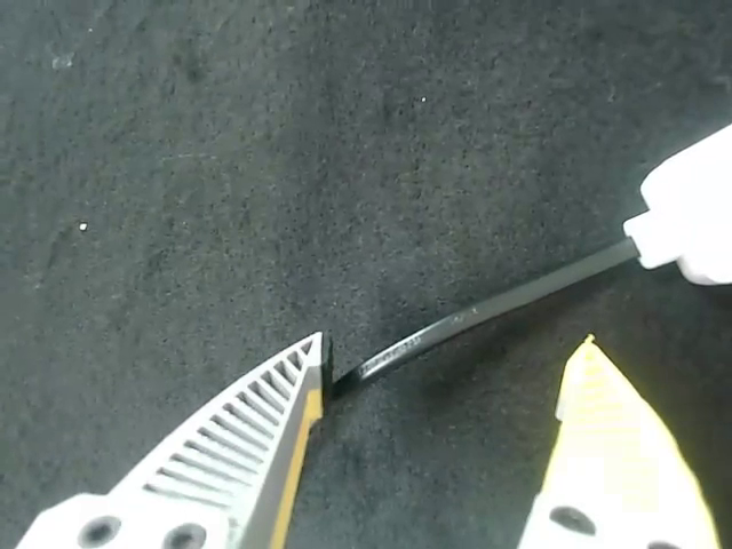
Depth reading at the spot at x=384, y=496?

Roughly 5 in

Which sits in front relative to the camera, the spot at x=591, y=366 or the spot at x=373, y=459?

The spot at x=591, y=366

Nearer to camera: the spot at x=313, y=112, or the spot at x=599, y=475?

The spot at x=599, y=475

Report the depth value at the spot at x=410, y=336.

Roughly 5 in

How far into the scene is the spot at x=623, y=162, counting from the camera?

Roughly 5 in

